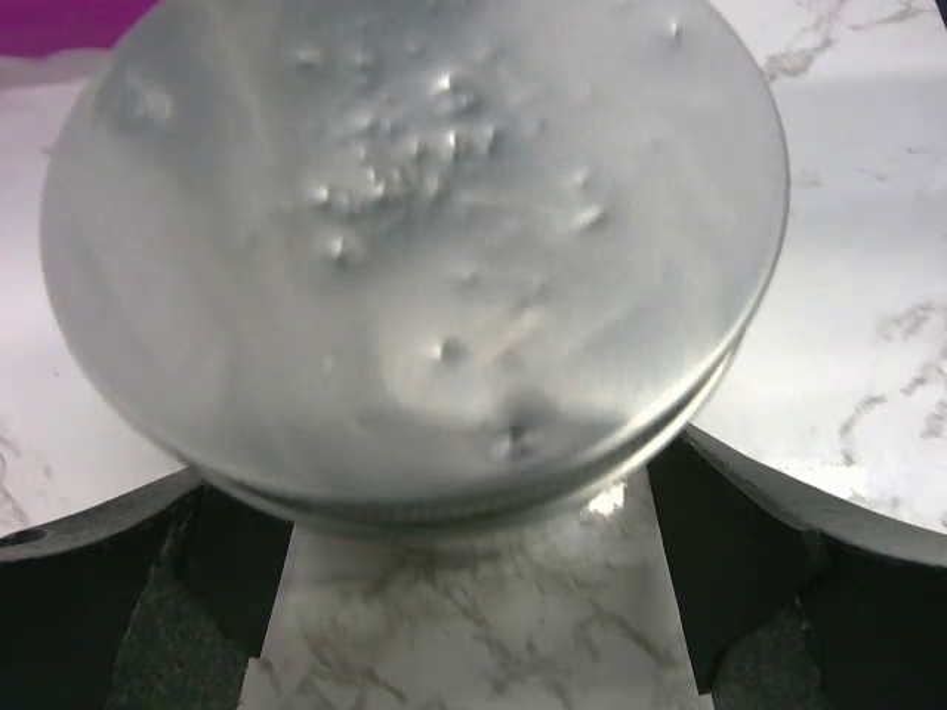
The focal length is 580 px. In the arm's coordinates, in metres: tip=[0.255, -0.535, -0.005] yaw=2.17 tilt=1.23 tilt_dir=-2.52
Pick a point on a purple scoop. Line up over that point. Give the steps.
Purple scoop: at (37, 28)
Where the gripper would land: (475, 429)
Gap right in the image ≈ -0.139 m
Gap up in the image ≈ 0.131 m
Image right, in the arm's axes = (cos(yaw), sin(yaw)) = (cos(2.17), sin(2.17)) = (-0.564, 0.826)
Image up, in the arm's axes = (-sin(yaw), cos(yaw)) = (-0.826, -0.564)
Move = gap right × image right + gap up × image up = -0.139 × (-0.564, 0.826) + 0.131 × (-0.826, -0.564) = (-0.030, -0.189) m
New position = tip + move = (0.255, -0.535) + (-0.030, -0.189) = (0.225, -0.724) m
Distance to move = √((-0.030)² + (-0.189)²) = 0.191 m
Lined up already (within 0.02 m)? 0.191 ≥ 0.02, so no
